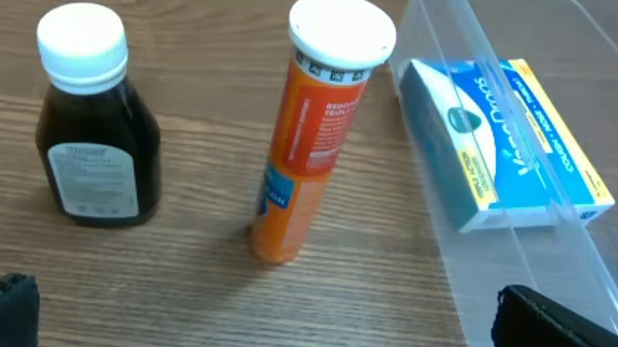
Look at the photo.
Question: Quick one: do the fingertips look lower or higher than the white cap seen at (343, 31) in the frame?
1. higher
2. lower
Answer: 2.

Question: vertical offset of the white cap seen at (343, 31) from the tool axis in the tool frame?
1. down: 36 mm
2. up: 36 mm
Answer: 2.

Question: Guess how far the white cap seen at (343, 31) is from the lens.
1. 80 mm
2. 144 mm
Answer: 2.

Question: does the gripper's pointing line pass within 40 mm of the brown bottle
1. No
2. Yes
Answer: 1.

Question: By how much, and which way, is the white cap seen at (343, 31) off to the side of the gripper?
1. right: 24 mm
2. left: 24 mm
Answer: 1.

